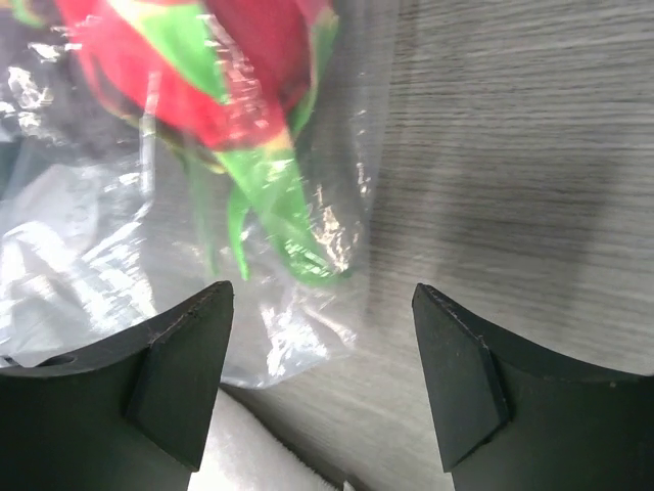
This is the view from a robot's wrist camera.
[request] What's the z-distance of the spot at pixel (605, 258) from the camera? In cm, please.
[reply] 12.7 cm
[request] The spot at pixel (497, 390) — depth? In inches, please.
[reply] 3.0 in
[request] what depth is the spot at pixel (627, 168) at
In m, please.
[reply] 0.119 m
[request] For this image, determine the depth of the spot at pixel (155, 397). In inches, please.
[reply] 3.4 in
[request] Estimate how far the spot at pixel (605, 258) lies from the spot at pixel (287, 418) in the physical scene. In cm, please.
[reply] 18.9 cm
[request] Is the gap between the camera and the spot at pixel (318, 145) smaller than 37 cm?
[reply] Yes
